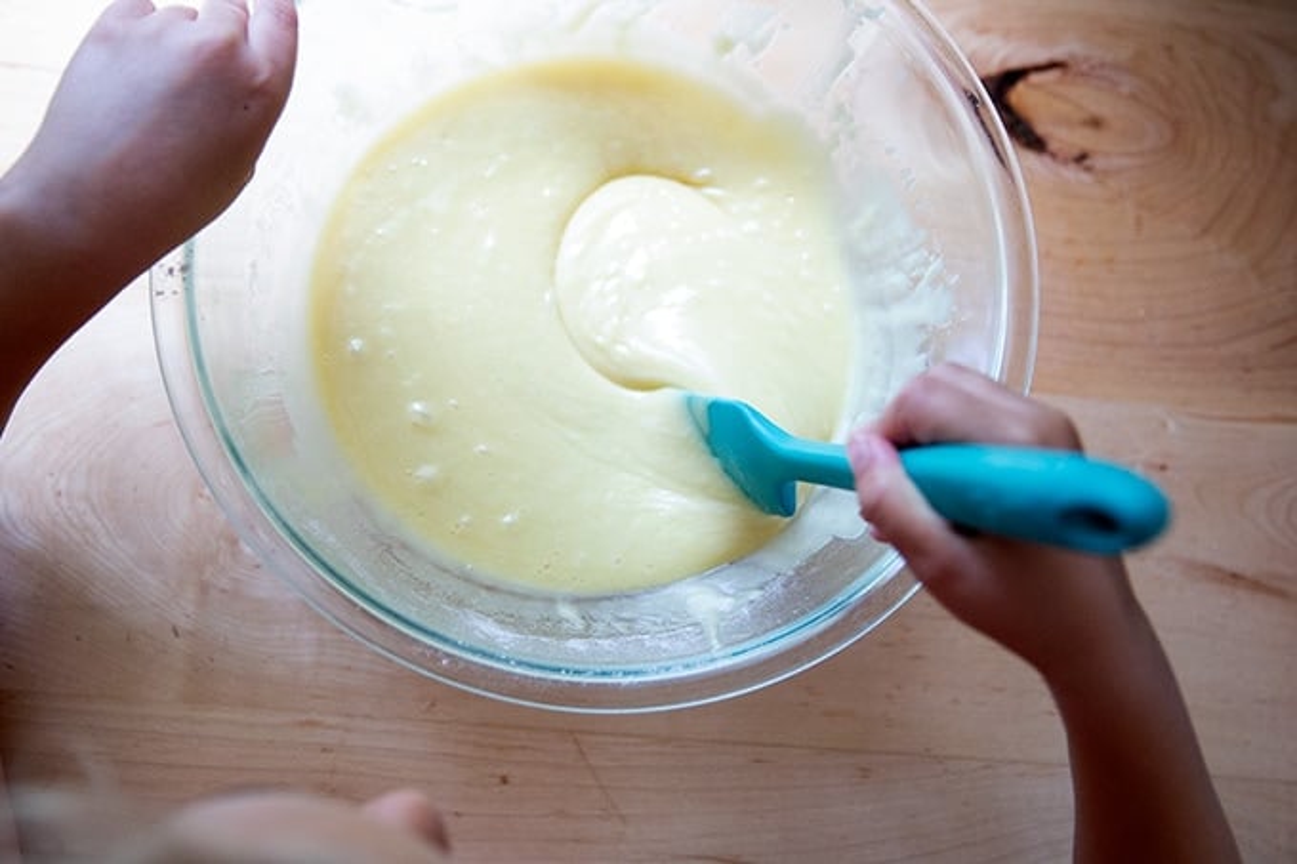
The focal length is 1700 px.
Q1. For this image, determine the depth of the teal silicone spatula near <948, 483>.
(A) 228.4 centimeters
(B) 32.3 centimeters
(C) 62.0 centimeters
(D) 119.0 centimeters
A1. (C)

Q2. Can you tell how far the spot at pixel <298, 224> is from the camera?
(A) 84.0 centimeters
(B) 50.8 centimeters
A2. (A)

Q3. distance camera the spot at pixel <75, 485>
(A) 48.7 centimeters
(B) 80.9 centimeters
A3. (B)

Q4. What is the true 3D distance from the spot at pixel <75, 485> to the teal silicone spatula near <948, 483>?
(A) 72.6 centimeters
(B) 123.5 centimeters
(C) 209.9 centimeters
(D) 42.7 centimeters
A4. (D)

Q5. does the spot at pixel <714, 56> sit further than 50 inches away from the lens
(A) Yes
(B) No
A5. (B)

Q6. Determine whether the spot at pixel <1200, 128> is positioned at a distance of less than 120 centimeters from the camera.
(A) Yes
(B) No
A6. (A)

